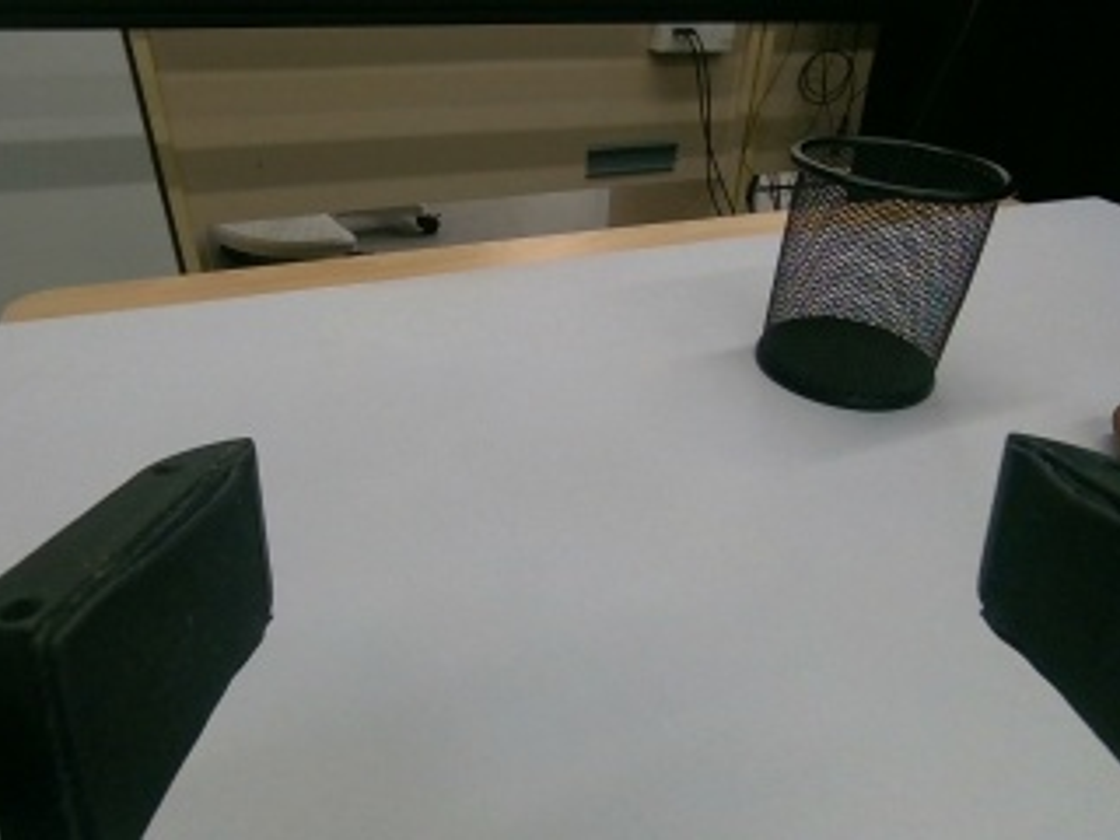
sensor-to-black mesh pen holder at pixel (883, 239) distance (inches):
11.7
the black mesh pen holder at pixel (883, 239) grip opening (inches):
3.0
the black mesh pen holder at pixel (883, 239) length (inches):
5.0
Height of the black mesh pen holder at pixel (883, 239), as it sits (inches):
3.9
